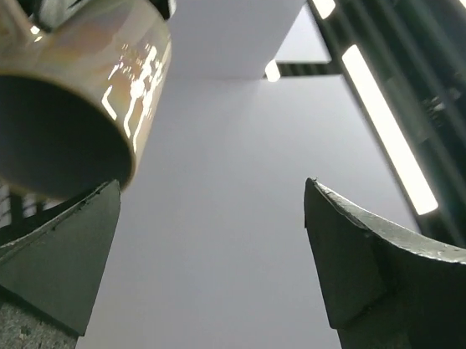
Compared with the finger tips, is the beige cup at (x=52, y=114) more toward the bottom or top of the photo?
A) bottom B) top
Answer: B)
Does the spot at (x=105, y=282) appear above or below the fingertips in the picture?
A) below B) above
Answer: A)
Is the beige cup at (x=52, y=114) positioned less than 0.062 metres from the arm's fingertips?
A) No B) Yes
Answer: A)
